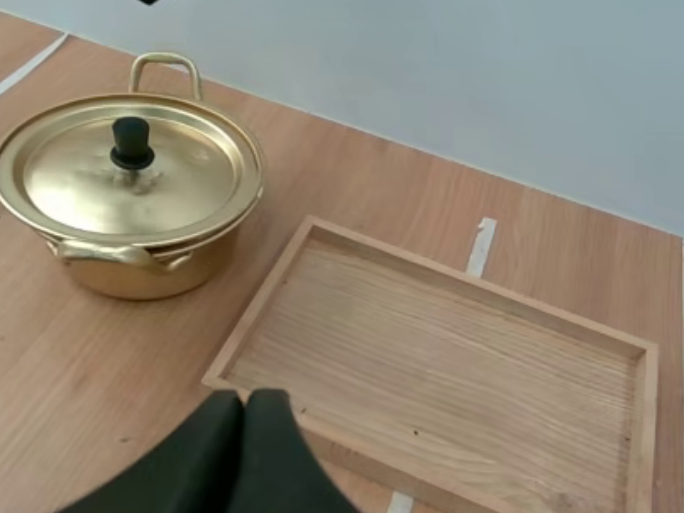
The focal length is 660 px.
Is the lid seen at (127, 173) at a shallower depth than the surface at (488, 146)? yes
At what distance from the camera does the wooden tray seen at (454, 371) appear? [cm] Depth: 42.9 cm.
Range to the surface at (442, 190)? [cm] About 56.1 cm from the camera.
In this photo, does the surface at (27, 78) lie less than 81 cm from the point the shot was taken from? yes
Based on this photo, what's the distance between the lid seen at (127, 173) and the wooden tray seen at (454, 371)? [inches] Close to 9.7 in.
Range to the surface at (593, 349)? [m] Close to 0.455 m.
